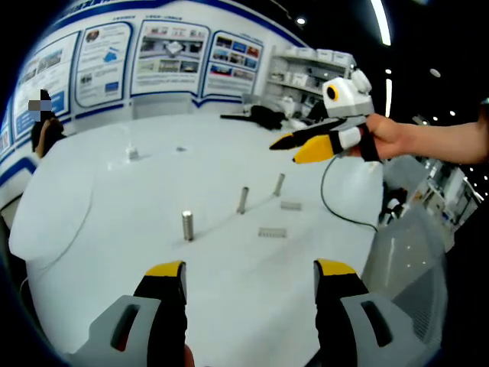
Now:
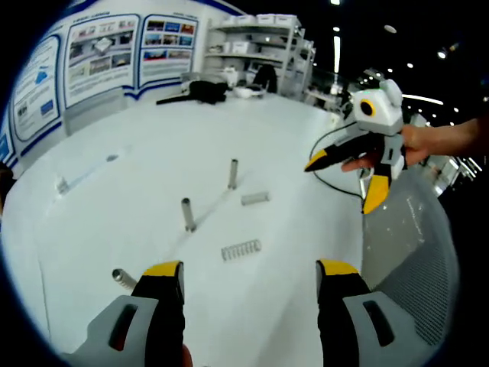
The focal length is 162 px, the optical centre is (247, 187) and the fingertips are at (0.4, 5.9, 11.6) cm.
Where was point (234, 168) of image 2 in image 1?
[280, 180]
